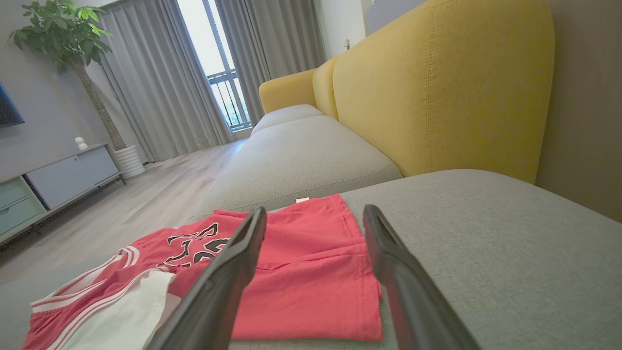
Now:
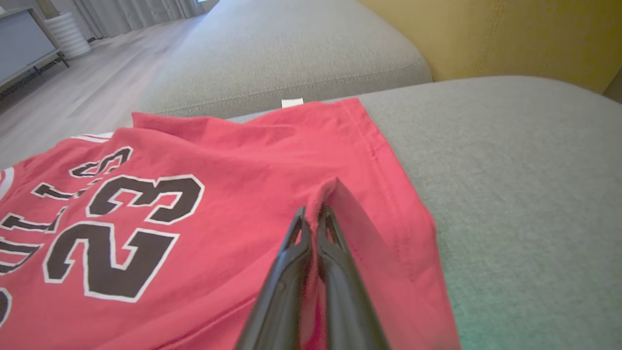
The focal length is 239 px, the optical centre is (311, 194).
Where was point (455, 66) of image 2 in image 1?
[414, 167]
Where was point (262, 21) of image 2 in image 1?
[282, 150]
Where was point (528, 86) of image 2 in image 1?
[448, 177]
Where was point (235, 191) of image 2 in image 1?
[271, 244]
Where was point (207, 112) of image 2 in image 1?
[247, 210]
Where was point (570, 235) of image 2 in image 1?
[441, 249]
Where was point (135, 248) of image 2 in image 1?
hidden
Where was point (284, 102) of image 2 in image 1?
[297, 200]
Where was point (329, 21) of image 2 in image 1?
[328, 146]
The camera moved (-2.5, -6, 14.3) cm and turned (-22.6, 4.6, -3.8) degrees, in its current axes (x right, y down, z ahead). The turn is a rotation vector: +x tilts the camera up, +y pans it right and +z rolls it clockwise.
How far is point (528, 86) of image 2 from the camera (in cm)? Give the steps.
In image 1: (448, 177)
Lens distortion: too large to triangulate
Estimated depth: about 25.3 cm
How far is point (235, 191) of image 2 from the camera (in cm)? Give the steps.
In image 1: (271, 244)
Lens distortion: small
With the camera's turn undone = (271, 244) rotated by (22.6, -4.6, 3.8) degrees = (251, 145)
Disparity in y = 145 - 191 = -46 px
Pixels from centre = 145 - 194 = -49 px
Depth = (focal length * move down - pixels from centre * move ahead) / disparity = (239 * (-6) - (-49) * 14.3) / (-46) = (-1434 - (-700.7)) / (-46) = -733.3 / (-46) = 15.9 cm
